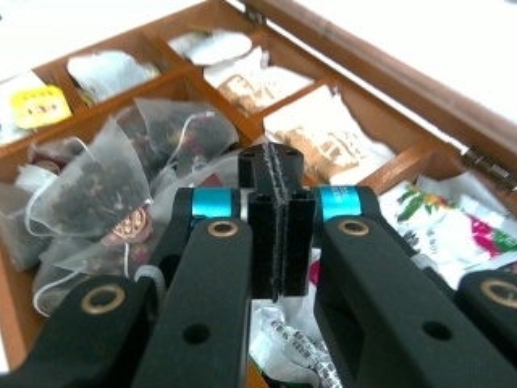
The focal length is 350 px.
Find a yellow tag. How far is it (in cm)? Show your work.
Location: (41, 104)
Endpoints: (15, 112), (65, 101)
Size in the image = √((65 − 15)² + (112 − 101)²) = 51 px
Actual size ≈ 2.7 cm
Depth = focal length × actual size ÷ size in the image = 350 × 2.7 ÷ 51 = 18.5 cm
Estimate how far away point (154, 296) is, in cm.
6.5
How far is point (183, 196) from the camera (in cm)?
9.7
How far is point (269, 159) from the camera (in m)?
0.12
